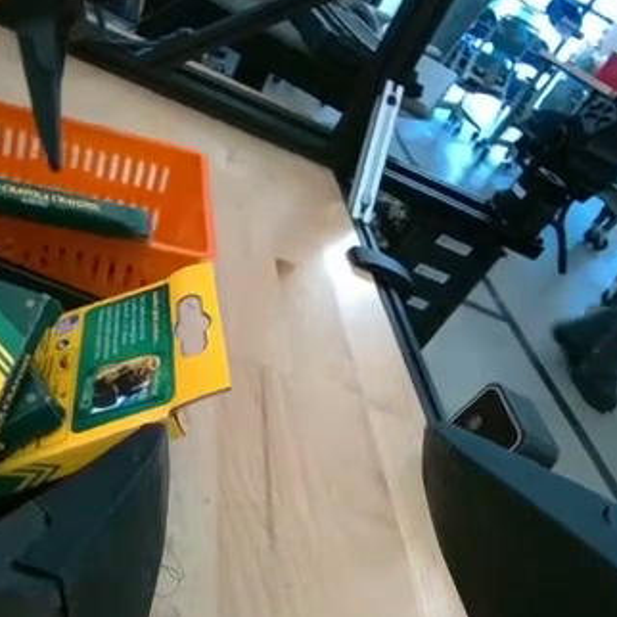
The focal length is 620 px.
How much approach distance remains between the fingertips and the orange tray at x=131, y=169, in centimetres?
27.6 centimetres
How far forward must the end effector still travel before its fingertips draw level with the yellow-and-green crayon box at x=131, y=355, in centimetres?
8.5 centimetres
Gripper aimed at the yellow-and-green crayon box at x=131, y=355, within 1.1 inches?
No
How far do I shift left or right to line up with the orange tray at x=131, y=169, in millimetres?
Left 73 millimetres
